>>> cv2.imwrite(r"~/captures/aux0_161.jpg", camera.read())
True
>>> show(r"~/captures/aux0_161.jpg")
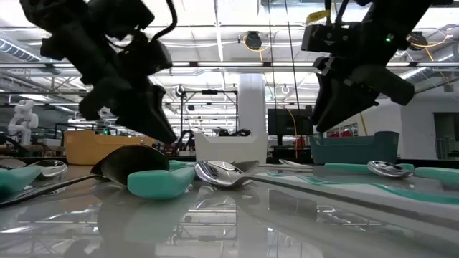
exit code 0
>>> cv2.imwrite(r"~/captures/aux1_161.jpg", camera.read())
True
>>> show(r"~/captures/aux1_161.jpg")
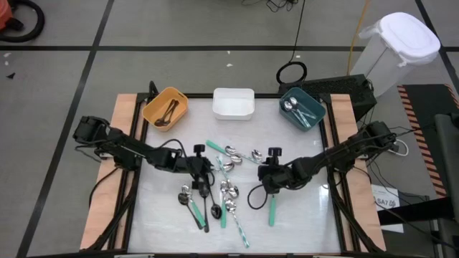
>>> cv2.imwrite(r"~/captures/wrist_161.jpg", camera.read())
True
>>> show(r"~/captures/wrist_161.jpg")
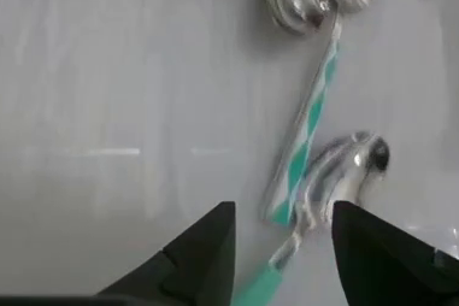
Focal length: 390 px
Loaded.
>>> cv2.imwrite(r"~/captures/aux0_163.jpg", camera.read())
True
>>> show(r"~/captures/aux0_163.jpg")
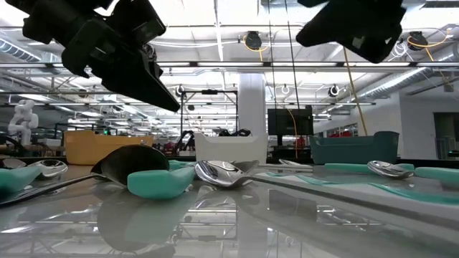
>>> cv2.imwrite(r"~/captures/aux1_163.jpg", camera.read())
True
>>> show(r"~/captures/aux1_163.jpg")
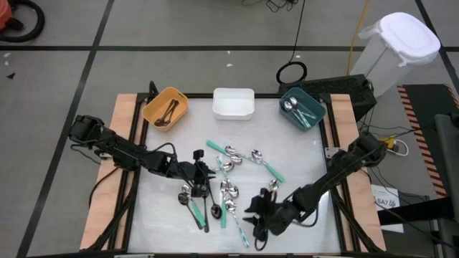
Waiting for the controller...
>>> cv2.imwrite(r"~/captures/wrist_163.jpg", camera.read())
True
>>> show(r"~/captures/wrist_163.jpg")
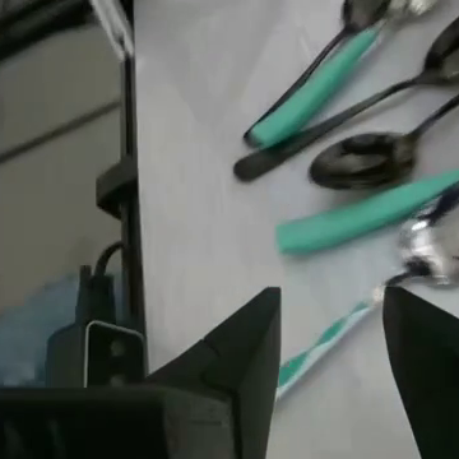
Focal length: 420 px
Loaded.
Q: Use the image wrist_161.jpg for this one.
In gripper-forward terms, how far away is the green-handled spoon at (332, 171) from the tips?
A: 7 cm
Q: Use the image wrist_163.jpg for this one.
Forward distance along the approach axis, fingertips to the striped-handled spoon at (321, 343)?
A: 8 cm
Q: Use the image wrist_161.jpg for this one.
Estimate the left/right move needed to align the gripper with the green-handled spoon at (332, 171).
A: 3 cm to the right
